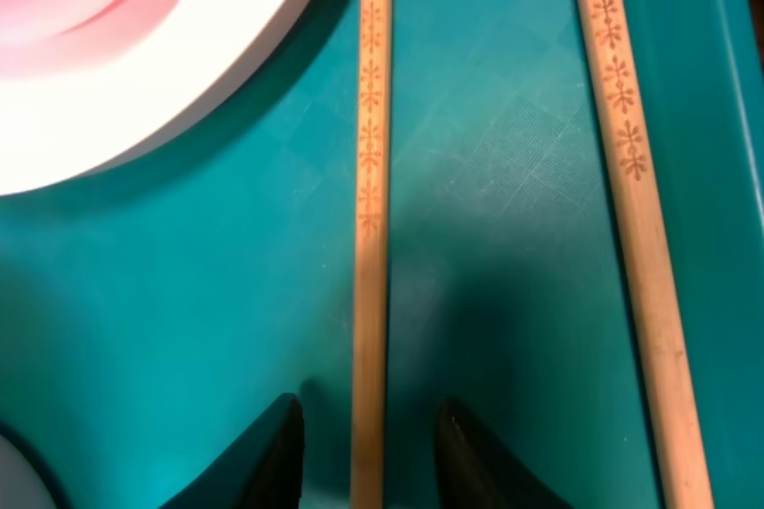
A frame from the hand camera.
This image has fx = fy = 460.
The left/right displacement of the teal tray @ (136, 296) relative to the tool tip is 6.0 centimetres left.
